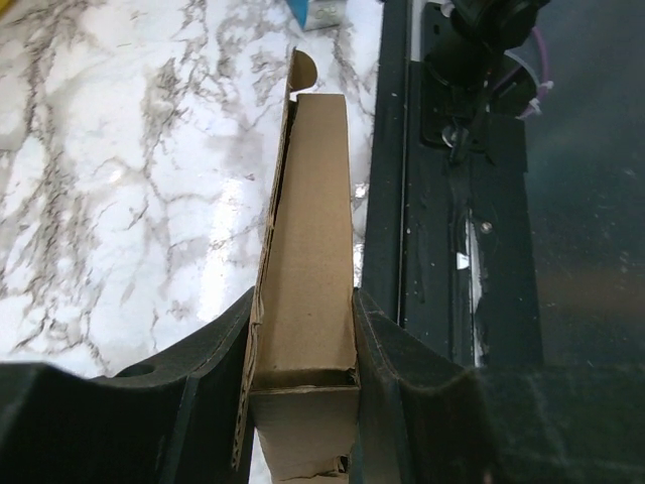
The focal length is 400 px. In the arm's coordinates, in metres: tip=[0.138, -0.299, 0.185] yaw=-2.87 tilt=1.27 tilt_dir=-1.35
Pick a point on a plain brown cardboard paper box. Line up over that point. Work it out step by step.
Plain brown cardboard paper box: pixel (298, 385)
Spot straight below the gripper: (308, 296)
Offset right in the picture ≈ -0.005 m
Offset up in the picture ≈ -0.034 m
Picture right, in the arm's axes = (cos(yaw), sin(yaw)) = (cos(-2.87), sin(-2.87)) = (-0.963, -0.268)
Picture up, in the arm's axes = (-sin(yaw), cos(yaw)) = (0.268, -0.963)
Move = offset right · picture right + offset up · picture up = -0.005 · (-0.963, -0.268) + (-0.034) · (0.268, -0.963) = (-0.004, 0.034) m
Target = tip + move = (0.138, -0.299) + (-0.004, 0.034) = (0.134, -0.265) m
Length of the move = √((-0.004)² + 0.034²) = 0.034 m
Already lined up (within 0.02 m)? 0.034 ≥ 0.02, so no
